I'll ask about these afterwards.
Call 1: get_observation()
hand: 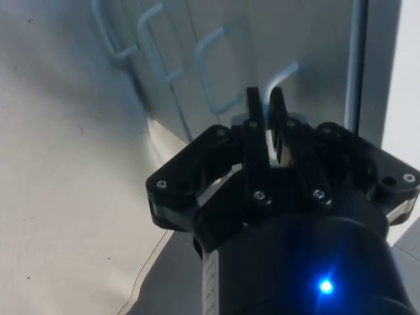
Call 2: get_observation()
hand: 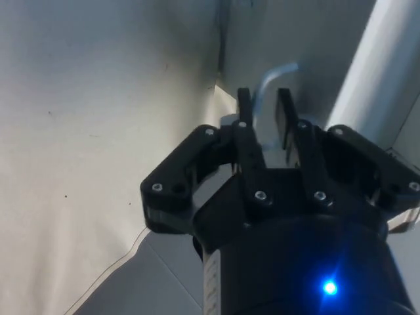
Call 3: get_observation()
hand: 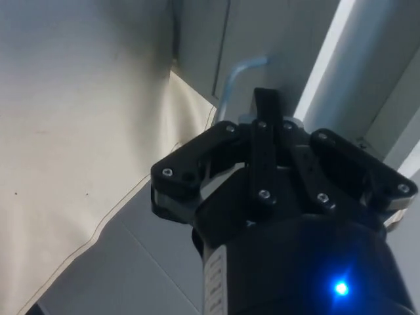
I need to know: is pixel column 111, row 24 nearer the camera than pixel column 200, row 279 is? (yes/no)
Yes.
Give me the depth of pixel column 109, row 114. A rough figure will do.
569 mm.
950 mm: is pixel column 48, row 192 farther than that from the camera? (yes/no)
No.
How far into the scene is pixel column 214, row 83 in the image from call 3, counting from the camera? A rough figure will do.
540 mm.
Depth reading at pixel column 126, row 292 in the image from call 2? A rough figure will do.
1408 mm.
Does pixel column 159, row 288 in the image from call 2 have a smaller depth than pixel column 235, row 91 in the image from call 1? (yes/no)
No.
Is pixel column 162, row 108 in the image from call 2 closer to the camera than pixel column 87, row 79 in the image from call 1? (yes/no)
No.
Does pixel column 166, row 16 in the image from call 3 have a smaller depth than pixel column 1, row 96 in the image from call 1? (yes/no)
No.
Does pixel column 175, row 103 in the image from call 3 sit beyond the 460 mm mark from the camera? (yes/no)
Yes.
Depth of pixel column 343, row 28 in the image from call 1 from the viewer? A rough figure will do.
189 mm.
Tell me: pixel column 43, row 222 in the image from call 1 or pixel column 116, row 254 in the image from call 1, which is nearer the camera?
Pixel column 43, row 222 in the image from call 1.
